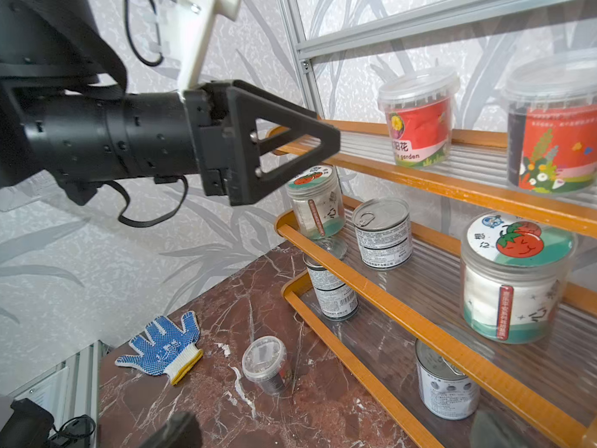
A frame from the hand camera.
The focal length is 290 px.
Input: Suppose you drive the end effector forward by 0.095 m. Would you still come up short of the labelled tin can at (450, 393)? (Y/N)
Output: Y
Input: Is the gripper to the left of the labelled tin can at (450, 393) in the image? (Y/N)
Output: Y
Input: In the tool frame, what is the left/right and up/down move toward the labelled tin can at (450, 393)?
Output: 0.130 m right / 0.186 m down
